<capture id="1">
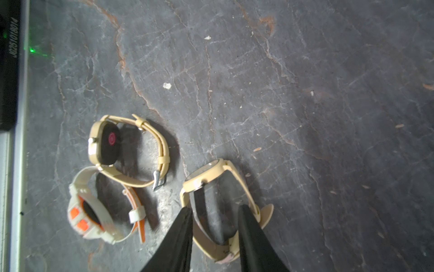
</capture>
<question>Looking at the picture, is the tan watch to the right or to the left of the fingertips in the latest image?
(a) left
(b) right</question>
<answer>(a)</answer>
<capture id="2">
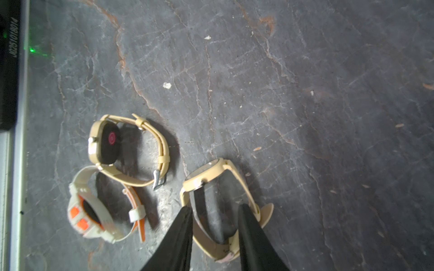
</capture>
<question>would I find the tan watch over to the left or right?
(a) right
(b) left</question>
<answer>(b)</answer>
